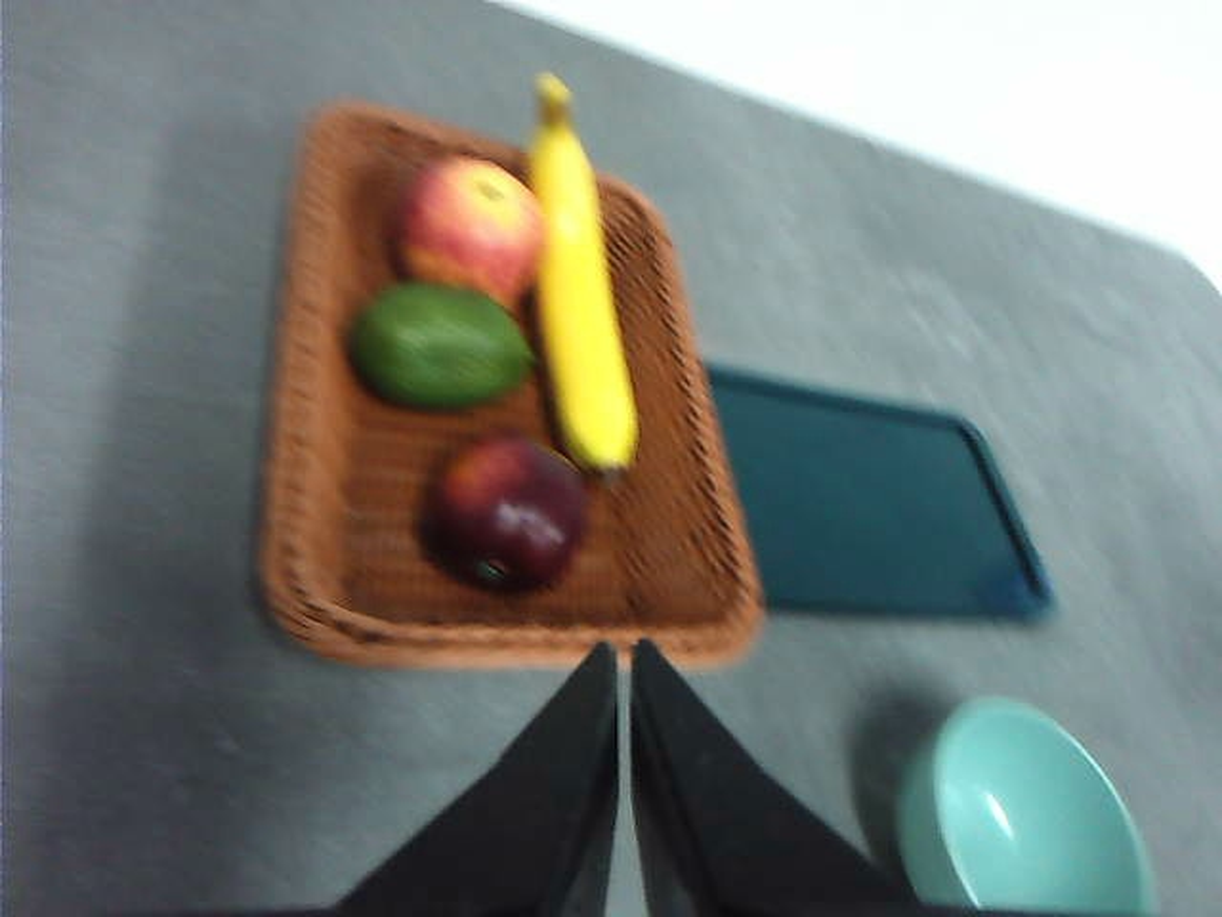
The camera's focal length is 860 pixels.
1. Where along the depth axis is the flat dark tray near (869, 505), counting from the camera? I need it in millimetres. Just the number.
527
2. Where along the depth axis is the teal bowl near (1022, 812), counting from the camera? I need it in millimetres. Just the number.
435
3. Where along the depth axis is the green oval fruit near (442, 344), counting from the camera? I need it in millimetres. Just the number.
369
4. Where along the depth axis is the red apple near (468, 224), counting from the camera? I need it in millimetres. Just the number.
396
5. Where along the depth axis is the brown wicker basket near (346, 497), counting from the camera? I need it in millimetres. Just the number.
360
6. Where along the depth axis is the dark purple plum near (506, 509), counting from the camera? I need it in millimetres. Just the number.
337
